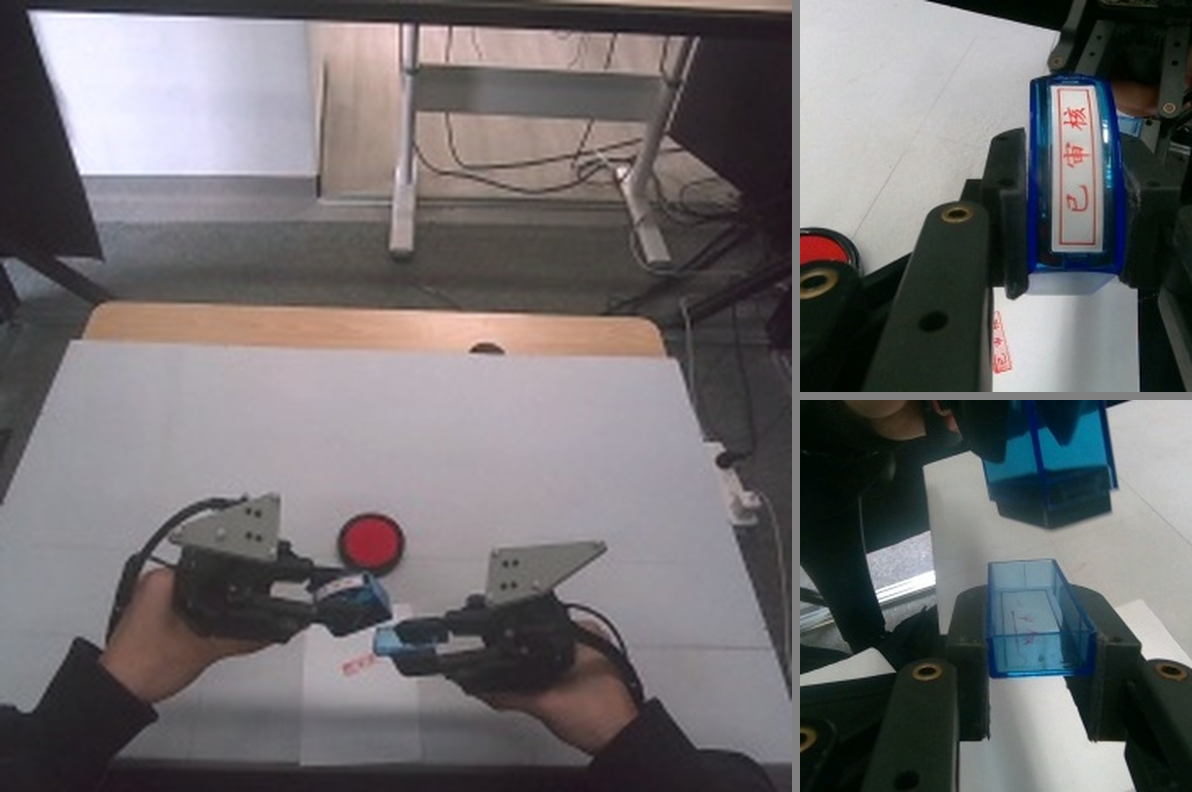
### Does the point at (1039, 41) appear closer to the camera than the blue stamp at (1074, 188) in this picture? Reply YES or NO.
NO

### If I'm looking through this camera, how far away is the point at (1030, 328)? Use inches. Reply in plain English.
In this image, the depth of the point at (1030, 328) is roughly 9.0 inches.

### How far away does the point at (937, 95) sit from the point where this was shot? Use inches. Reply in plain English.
Seen from the camera, the point at (937, 95) lies at a depth of 14.8 inches.

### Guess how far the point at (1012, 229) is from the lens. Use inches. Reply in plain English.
In camera coordinates, the point at (1012, 229) has a depth of 3.4 inches.

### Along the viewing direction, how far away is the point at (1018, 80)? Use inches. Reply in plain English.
The camera sees the point at (1018, 80) at a depth of 15.8 inches.

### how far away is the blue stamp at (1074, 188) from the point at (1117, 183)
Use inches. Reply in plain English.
A string stretched from the point at (1117, 183) to the blue stamp at (1074, 188) would measure 0.4 inches.

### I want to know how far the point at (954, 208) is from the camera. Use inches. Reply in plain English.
The z-distance from the camera to the point at (954, 208) is 3.3 inches.

